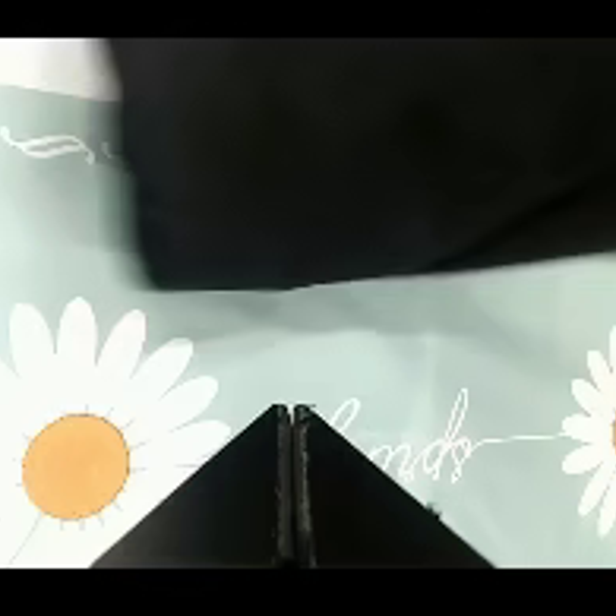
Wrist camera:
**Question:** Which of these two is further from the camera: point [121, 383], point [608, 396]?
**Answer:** My answer is point [608, 396].

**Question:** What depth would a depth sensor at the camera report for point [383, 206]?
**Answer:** It's roughly 13 inches from the lens.

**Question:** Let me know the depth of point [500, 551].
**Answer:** Looks like 15 inches.

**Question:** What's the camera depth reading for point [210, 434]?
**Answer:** Close to 12 inches.

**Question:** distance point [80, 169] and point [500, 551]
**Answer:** Around 11 inches, point to point.

